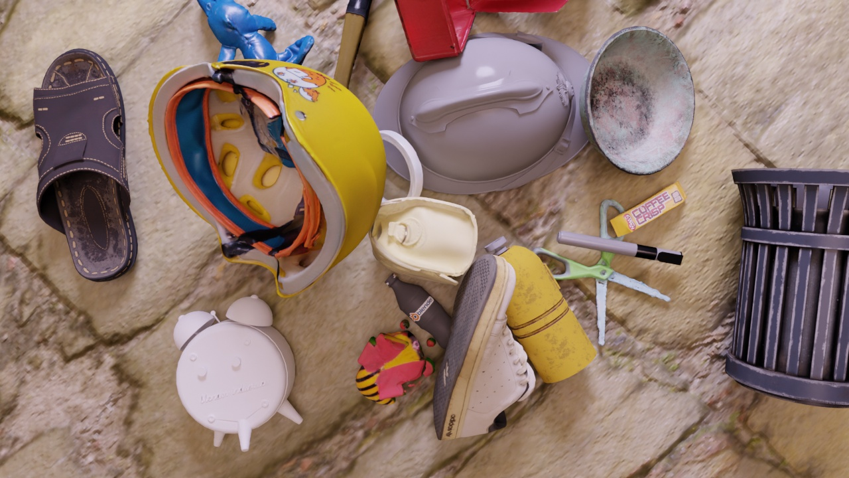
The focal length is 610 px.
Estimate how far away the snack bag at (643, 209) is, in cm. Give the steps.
Endpoints: (613, 230), (683, 190)
Actual span: about 9.2 cm
Span in the image = sqrt((683 - 613)^2 + (230 - 190)^2) = 81 px
Depth = focal length * actual span / span in the image = 610 * 9.2 / 81 = 69.3 cm
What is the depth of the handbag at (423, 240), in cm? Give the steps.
Endpoints: (368, 236), (478, 236)
Actual span: about 11.9 cm
Span in the image = 478 - 368 = 110 px
Depth = focal length * actual span / span in the image = 610 * 11.9 / 110 = 66.0 cm
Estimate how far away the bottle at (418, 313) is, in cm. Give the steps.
Endpoints: (388, 277), (450, 334)
Actual span: about 9.8 cm
Span in the image = sqrt((450 - 388)^2 + (334 - 277)^2) = 84 px
Depth = focal length * actual span / span in the image = 610 * 9.8 / 84 = 71.2 cm
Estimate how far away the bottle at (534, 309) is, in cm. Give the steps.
Endpoints: (496, 240), (573, 375)
Actual span: about 17.5 cm
Span in the image = sqrt((573 - 496)^2 + (375 - 240)^2) = 155 px
Depth = focal length * actual span / span in the image = 610 * 17.5 / 155 = 68.9 cm
